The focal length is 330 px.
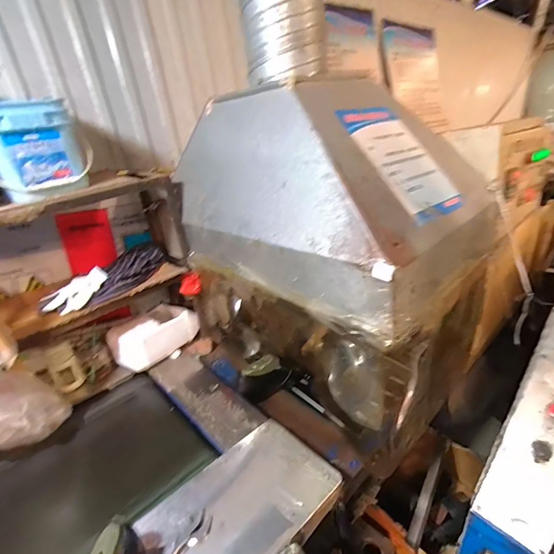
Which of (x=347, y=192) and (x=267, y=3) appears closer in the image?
(x=347, y=192)

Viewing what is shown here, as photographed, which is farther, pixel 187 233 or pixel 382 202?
pixel 187 233

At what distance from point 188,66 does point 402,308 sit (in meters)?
1.17

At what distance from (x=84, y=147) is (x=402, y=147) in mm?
787

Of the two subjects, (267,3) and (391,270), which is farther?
(267,3)

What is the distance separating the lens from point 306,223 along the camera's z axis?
65.9cm

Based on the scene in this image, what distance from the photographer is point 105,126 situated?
101.9 centimetres

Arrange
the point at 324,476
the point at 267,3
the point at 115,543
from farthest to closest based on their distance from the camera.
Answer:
1. the point at 267,3
2. the point at 324,476
3. the point at 115,543

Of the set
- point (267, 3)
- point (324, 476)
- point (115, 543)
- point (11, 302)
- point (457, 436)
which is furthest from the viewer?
point (457, 436)

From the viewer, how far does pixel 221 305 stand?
3.790ft

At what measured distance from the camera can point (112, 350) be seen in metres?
1.04

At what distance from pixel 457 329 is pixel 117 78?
4.140 ft

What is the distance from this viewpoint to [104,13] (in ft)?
3.37

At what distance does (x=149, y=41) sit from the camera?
1.09m

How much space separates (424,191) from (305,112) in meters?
0.29

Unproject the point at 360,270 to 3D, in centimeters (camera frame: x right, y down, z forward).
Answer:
(14.6, -1.1, 56.8)

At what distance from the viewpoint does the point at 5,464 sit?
782mm

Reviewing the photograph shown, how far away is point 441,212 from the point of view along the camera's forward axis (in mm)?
653

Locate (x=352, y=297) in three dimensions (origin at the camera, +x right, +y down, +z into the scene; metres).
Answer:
(0.142, 0.040, 0.615)

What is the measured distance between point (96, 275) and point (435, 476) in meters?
1.17

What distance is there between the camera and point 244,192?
80.5 cm

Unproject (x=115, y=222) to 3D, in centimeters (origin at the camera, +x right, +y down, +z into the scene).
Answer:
(-56.6, -18.9, 114.0)

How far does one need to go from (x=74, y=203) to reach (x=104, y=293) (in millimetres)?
248
